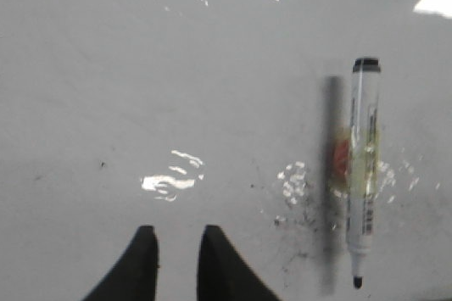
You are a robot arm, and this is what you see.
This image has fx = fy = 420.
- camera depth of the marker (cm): 24.4
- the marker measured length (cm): 14.2
